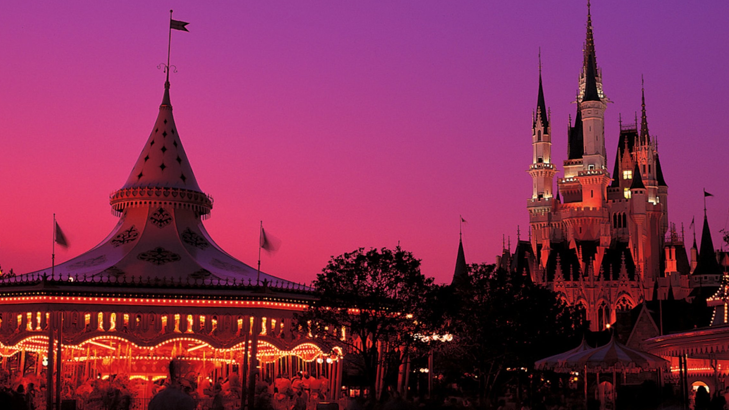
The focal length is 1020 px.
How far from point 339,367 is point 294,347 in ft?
9.20

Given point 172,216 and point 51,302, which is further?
point 172,216

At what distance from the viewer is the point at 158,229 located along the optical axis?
129 ft

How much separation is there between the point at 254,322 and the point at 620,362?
1161 centimetres

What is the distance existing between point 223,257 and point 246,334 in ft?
26.4

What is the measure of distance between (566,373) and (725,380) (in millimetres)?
20468

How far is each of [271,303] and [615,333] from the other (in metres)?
11.4

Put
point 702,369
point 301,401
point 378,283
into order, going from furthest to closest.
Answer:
1. point 702,369
2. point 378,283
3. point 301,401

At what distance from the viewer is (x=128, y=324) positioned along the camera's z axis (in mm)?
34261

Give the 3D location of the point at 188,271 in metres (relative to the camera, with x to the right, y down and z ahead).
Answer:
(-6.35, 2.40, 37.05)

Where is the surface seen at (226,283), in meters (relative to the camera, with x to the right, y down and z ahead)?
(-4.79, 2.73, 35.55)

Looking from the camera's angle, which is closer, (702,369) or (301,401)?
(301,401)

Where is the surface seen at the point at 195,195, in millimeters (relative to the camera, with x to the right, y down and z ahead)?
(-6719, -364, 40818)

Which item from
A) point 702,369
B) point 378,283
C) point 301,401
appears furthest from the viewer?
point 702,369

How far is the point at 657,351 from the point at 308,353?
12867mm

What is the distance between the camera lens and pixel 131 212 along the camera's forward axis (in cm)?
4031

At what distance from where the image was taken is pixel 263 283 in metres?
36.0

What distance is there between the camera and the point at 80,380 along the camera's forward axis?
37698 millimetres

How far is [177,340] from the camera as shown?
35320 millimetres

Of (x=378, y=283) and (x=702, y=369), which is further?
(x=702, y=369)

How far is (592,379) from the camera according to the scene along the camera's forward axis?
71934mm

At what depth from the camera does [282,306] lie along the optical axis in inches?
1397

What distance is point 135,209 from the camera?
40.2 metres
